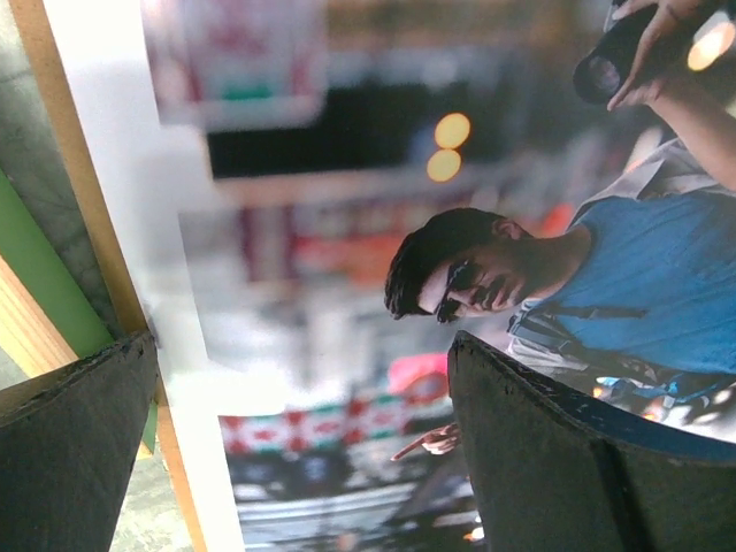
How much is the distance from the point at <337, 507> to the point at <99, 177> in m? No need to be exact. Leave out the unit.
0.18
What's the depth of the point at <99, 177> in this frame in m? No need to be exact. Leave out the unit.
0.11
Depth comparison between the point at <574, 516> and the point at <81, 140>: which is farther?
point at <81, 140>
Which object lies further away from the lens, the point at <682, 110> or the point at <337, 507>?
point at <337, 507>
